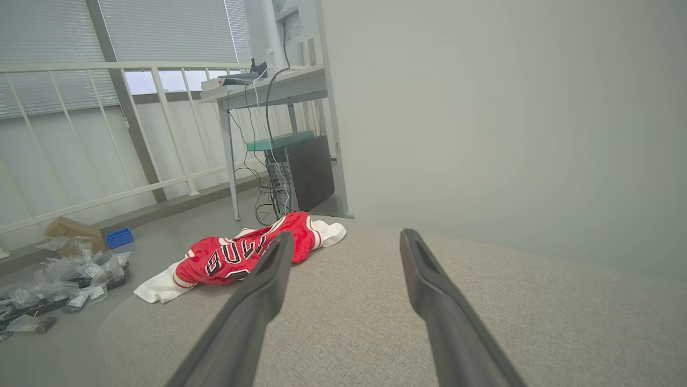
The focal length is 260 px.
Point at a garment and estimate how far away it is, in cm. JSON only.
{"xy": [218, 262], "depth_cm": 37.9}
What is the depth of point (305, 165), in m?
1.72
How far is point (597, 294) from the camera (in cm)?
29.1
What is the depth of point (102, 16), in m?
1.56
